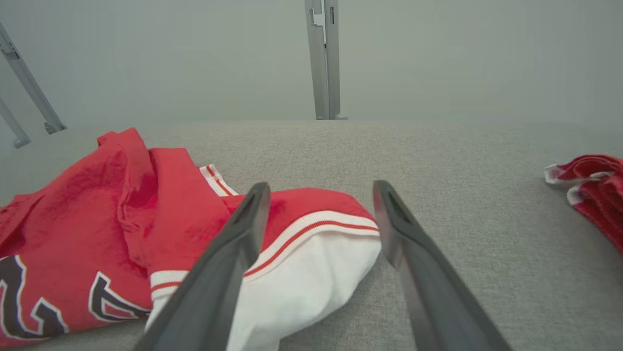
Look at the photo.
In the comparison between the grey metal post at (321,47) and the point at (15,168), the closer to the camera is the point at (15,168).
The direct distance between the point at (537,149) and the point at (314,182) works out to 272 mm.
Between the point at (428,159) and the point at (433,102), the nearer to the camera turns out to be the point at (428,159).
Depth-wise, the point at (537,149) exceeds the point at (577,284) by 134 mm.
Of the point at (534,39) and the point at (314,182), the shallower in depth is the point at (314,182).
The direct distance between the point at (15,168) and the grey metal post at (321,47) works out to 634 mm.
